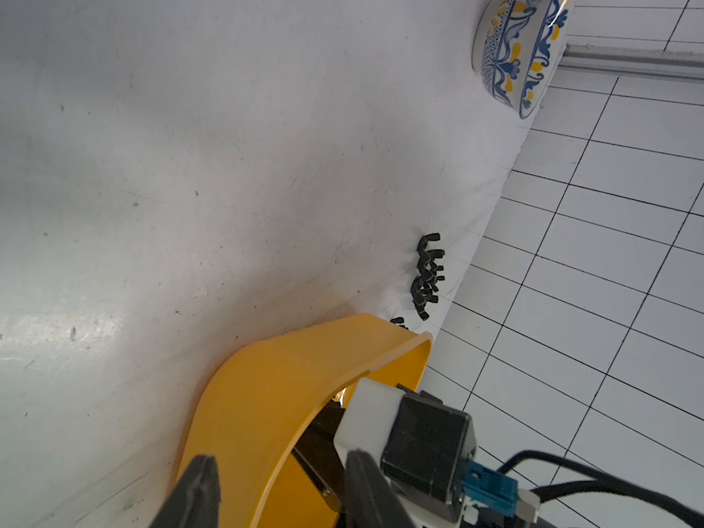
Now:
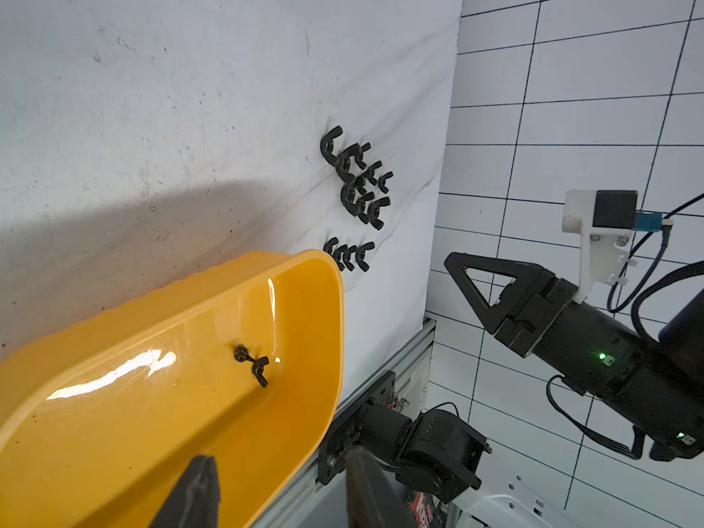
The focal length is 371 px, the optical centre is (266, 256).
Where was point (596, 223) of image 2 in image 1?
moved
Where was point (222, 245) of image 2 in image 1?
[349, 301]
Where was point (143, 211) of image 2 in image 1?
[332, 261]
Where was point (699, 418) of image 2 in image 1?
moved
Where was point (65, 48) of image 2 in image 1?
[356, 135]
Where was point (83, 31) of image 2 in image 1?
[367, 126]
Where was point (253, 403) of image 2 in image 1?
hidden
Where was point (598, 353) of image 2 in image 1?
moved
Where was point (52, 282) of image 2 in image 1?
[276, 298]
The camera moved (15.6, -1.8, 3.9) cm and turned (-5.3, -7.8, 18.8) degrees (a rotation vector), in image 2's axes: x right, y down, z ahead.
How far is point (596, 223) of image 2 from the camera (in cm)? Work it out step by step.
In image 1: it moved, so can't triangulate
Depth ≈ 28.1 cm
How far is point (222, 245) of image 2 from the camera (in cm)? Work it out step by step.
In image 1: (349, 301)
Lens distortion: small
Corrected for the turn = (349, 301) rotated by (5.3, 7.8, -18.8) degrees = (408, 230)
Disparity in x = 408 − 222 = 186 px
Pixels from centre = 408 − 266 = 142 px
Depth = (focal length × move right − pixels from centre × move ahead) / disparity = (371 × 15.6 − 142 × 3.9) / 186 = (5787.6 − 553.8) / 186 = 5233.8 / 186 = 28.1 cm
